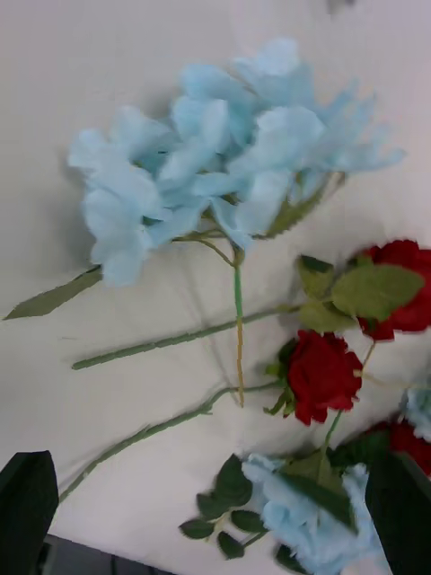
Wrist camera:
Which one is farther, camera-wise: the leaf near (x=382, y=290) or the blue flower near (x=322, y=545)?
the blue flower
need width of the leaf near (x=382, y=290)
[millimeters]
60 millimeters
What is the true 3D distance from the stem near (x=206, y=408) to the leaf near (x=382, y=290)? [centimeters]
19.0 centimeters
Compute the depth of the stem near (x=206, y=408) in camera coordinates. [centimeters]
33.4 centimeters
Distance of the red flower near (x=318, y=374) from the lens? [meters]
0.305 meters
